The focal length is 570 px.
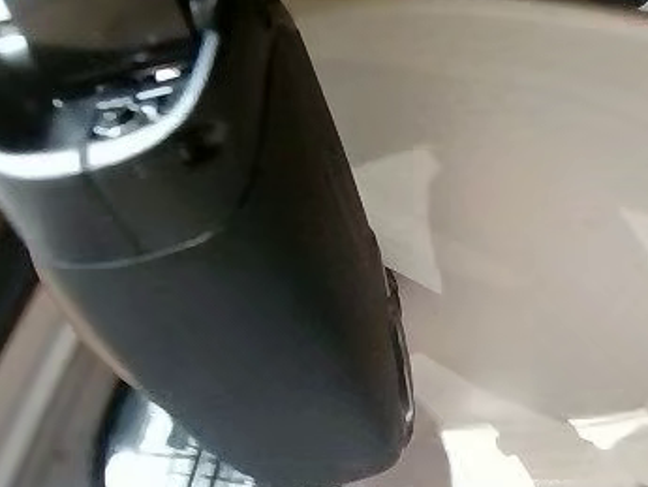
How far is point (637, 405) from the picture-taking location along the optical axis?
0.183m

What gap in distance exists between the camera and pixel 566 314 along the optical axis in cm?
16.3

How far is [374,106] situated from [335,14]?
0.081 feet

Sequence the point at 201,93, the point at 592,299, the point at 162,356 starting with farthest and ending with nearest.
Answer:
1. the point at 592,299
2. the point at 162,356
3. the point at 201,93

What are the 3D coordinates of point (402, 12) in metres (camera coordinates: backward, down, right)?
(-0.077, -0.031, 0.011)

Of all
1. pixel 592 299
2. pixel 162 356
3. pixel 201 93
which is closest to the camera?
pixel 201 93

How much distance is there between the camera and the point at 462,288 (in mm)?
165

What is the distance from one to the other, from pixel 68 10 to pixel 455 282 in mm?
129

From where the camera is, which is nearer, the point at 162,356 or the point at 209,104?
the point at 209,104

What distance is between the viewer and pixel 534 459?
7.98 inches

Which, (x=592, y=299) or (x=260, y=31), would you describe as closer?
(x=260, y=31)

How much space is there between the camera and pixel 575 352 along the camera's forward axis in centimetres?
17.4

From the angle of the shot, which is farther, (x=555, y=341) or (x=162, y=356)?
(x=555, y=341)

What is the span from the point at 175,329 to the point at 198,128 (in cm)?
2.6

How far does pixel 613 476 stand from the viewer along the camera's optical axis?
7.58 inches

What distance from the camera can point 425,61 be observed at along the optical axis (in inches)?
3.49

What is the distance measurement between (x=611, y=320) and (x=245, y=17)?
0.147 metres

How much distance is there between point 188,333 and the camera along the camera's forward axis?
67 millimetres

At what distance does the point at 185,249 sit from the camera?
0.058 meters

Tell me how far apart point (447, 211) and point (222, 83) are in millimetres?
97

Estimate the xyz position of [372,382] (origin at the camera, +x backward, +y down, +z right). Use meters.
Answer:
(-0.083, 0.021, 0.007)

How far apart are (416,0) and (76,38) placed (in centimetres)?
4.0

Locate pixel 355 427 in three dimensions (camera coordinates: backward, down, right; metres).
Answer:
(-0.088, 0.029, 0.005)
